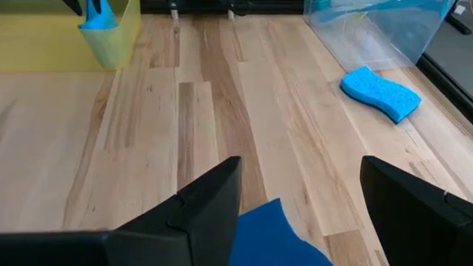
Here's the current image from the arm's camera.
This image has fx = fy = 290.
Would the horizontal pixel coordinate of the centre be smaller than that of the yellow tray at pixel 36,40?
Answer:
no
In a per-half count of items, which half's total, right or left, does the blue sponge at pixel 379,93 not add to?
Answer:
left
